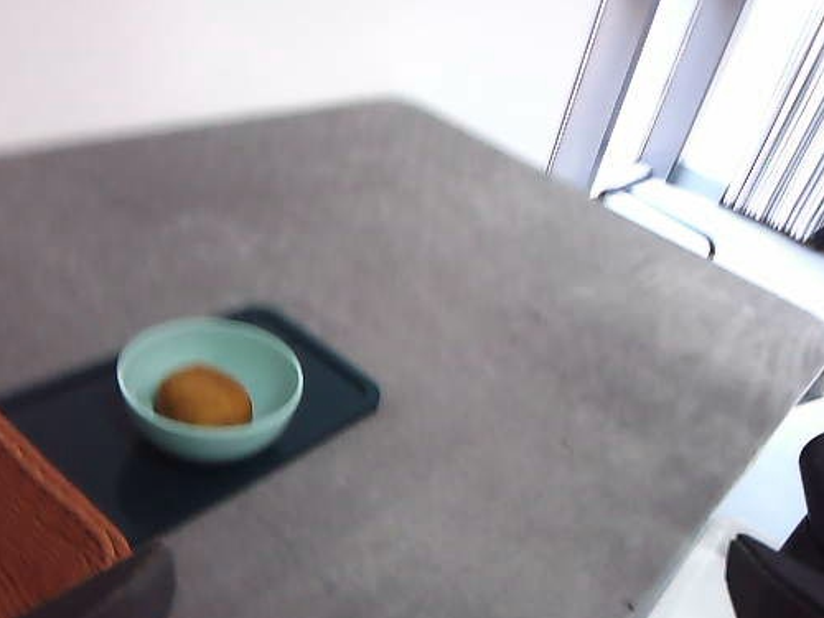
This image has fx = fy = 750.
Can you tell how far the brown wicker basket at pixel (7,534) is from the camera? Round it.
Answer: The camera is 16 inches from the brown wicker basket at pixel (7,534).
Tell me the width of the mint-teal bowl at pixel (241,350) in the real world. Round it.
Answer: Something like 5 inches.
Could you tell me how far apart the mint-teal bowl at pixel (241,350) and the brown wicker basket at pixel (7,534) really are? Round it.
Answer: roughly 8 inches
